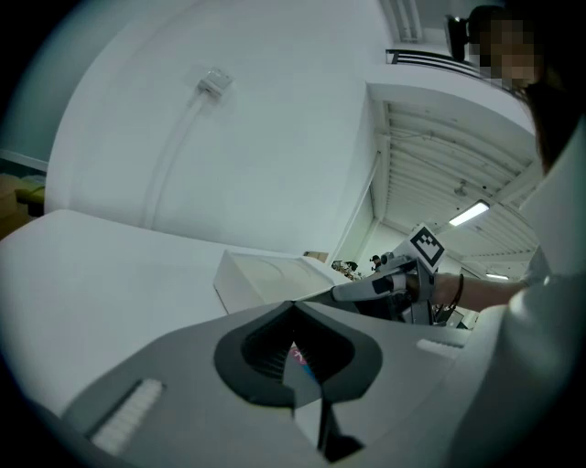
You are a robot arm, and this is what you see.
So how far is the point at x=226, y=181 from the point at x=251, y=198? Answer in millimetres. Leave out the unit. 139
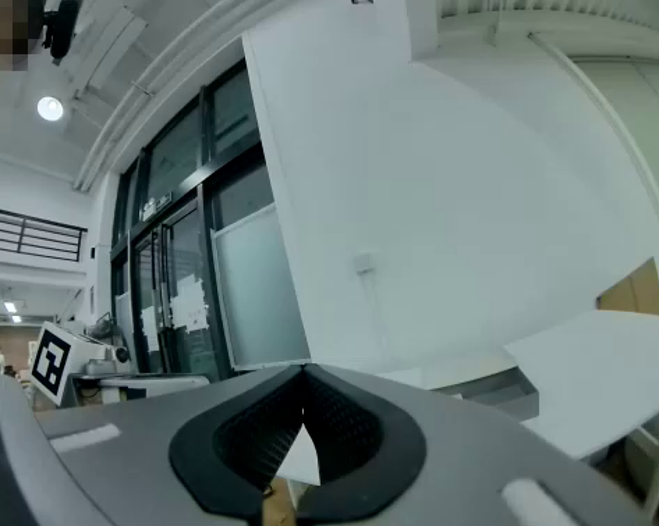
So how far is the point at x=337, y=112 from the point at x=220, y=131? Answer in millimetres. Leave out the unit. 1741
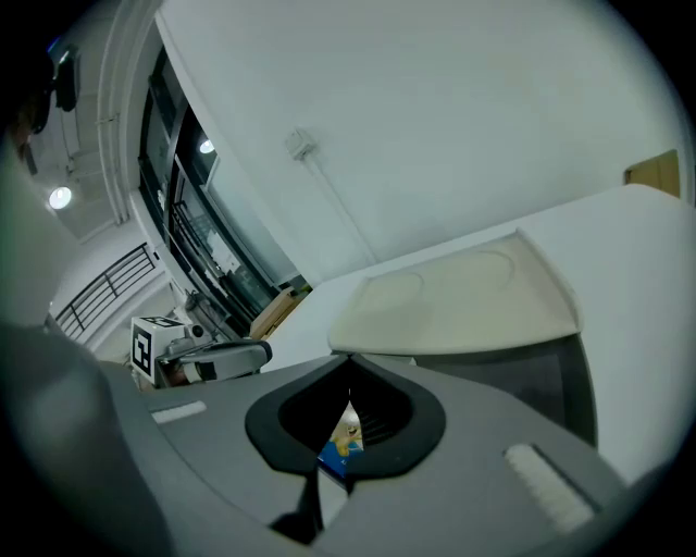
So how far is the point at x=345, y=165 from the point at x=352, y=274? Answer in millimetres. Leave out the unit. 371
